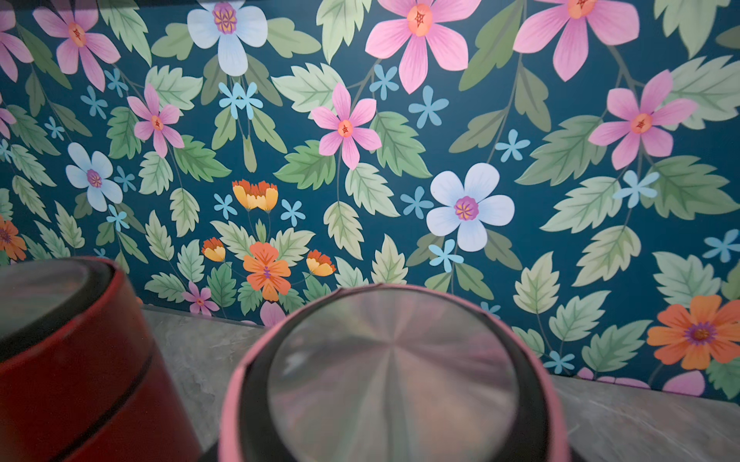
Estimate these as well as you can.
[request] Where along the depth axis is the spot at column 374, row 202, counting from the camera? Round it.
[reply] roughly 29 cm
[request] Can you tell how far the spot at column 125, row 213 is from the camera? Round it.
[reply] roughly 37 cm
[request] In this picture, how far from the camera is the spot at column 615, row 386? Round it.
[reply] roughly 29 cm
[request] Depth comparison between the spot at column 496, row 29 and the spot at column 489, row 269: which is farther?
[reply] the spot at column 489, row 269
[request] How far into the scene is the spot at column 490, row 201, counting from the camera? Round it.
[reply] roughly 26 cm
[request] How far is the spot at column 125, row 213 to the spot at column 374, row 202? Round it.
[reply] roughly 37 cm
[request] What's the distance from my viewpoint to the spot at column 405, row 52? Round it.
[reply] roughly 23 cm
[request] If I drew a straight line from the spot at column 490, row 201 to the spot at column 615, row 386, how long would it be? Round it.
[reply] roughly 25 cm
